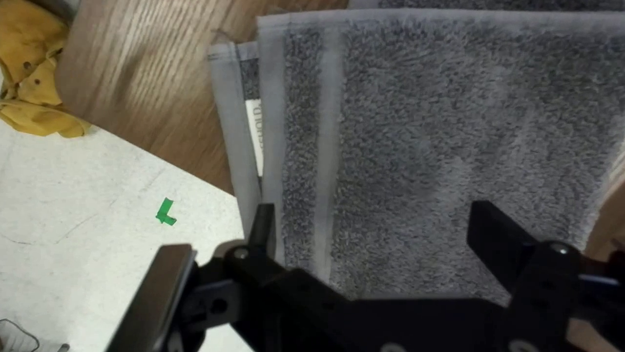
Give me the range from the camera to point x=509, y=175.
167 mm

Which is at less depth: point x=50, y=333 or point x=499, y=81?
point x=499, y=81

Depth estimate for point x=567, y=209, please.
169 mm

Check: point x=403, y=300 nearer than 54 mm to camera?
no

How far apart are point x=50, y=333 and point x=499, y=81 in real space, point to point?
1401 mm

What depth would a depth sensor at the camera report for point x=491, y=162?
165 mm

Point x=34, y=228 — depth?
967 mm

